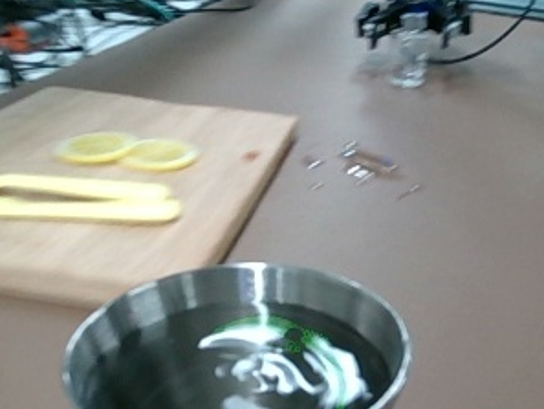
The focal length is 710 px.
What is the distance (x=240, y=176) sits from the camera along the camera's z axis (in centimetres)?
51.5

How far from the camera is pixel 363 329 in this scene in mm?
110

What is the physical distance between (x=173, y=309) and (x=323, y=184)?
454mm

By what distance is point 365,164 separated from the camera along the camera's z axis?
24.22 inches

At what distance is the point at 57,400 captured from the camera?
30.4 centimetres

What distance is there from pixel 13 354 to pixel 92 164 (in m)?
0.20

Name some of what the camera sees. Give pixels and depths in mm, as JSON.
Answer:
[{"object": "steel jigger", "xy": [237, 391], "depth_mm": 114}]

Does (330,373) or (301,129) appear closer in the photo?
(330,373)

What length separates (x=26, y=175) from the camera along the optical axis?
48.6 centimetres

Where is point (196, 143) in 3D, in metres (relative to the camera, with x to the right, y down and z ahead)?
(-0.059, -0.046, 0.574)

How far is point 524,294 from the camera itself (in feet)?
1.39

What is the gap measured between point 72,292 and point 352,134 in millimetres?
387

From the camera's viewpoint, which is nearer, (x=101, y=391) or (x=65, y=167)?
(x=101, y=391)

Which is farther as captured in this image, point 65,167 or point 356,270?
point 65,167

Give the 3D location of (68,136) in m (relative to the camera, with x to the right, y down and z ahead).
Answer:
(-0.157, -0.051, 0.567)

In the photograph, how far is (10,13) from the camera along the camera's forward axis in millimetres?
935

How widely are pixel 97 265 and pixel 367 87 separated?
0.56 metres

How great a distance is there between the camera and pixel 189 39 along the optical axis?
1.03 meters
